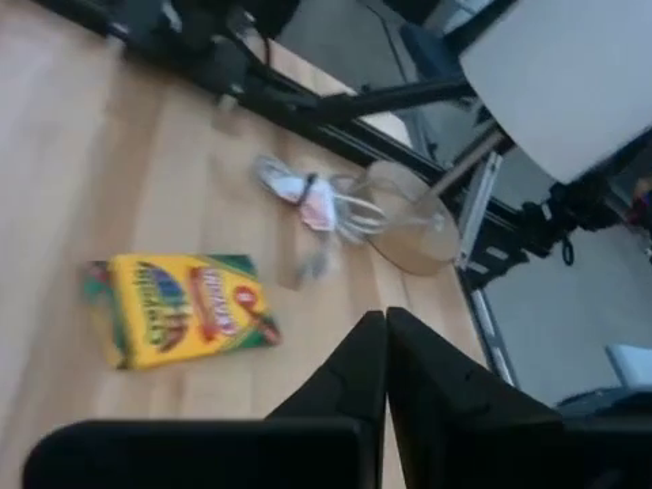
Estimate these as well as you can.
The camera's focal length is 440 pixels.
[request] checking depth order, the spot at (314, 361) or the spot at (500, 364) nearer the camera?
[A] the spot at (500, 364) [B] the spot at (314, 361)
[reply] B
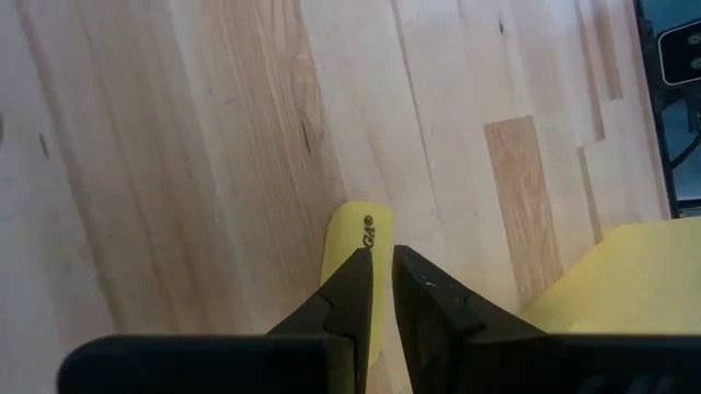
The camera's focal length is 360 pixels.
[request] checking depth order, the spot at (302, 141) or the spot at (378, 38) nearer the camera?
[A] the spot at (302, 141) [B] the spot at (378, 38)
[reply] A
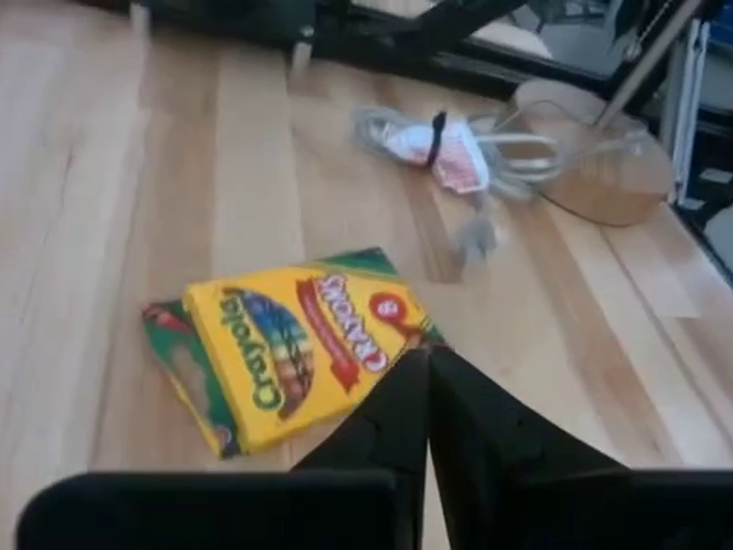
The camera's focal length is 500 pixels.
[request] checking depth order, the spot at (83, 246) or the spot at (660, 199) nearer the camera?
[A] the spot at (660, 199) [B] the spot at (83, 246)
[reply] B
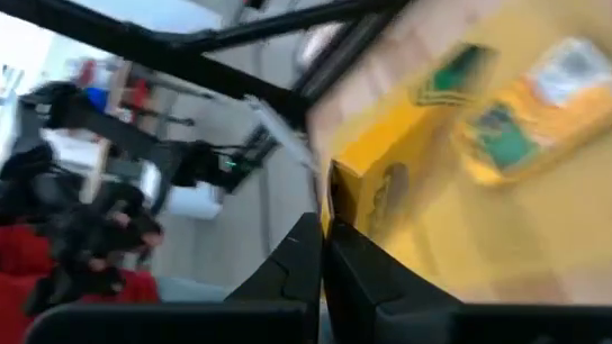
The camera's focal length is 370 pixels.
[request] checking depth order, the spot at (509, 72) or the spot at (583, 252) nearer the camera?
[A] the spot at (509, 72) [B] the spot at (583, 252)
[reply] B
